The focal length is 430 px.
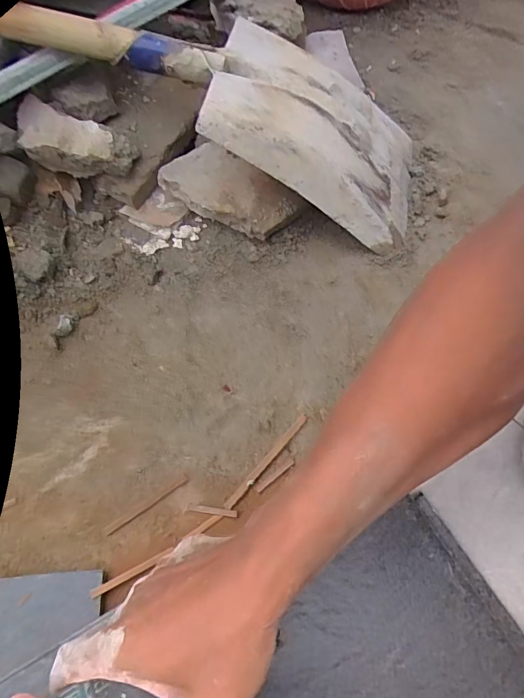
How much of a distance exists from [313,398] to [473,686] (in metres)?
0.273

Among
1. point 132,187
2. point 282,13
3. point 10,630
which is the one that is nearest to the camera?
point 10,630

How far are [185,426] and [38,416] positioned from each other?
0.556 feet

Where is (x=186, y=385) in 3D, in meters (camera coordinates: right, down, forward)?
(-0.088, 0.042, 0.505)

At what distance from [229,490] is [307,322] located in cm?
21.3

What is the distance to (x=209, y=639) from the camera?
217 mm

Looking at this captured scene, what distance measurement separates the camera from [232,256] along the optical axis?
1.891ft

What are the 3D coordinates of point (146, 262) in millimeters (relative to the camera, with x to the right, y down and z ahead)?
(-148, -111, 558)

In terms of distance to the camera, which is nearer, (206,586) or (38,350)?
(206,586)

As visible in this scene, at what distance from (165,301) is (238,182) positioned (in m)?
0.181

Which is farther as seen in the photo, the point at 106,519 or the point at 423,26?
the point at 423,26

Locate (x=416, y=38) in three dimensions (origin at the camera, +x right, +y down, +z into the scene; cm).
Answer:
(28.2, -56.8, 79.2)

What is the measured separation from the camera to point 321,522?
0.220 meters

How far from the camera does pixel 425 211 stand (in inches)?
23.57

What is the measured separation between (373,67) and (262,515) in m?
0.796

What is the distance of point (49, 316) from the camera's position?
21.26 inches

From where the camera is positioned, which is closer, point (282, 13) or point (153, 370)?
point (153, 370)

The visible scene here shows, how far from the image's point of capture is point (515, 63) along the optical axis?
741 millimetres

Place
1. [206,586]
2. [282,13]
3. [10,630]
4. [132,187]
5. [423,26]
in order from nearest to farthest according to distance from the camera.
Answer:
[206,586], [10,630], [132,187], [282,13], [423,26]

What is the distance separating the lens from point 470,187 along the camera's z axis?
62.0 cm

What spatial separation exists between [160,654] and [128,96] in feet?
1.947

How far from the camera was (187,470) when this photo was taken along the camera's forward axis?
46.9 cm

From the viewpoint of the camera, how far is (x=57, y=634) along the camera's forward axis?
39.8 cm
